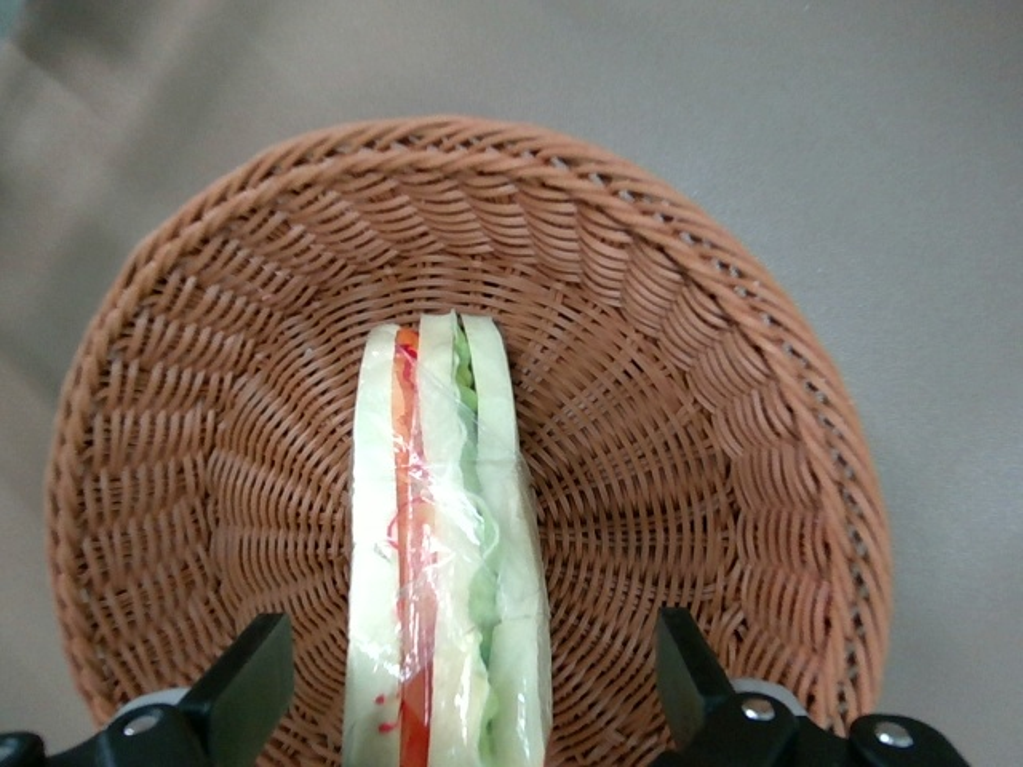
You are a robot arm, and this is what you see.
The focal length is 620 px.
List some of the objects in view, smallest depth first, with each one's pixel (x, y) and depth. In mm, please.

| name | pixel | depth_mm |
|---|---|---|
| wrapped sandwich | [448, 660] | 146 |
| brown wicker basket | [689, 438] | 230 |

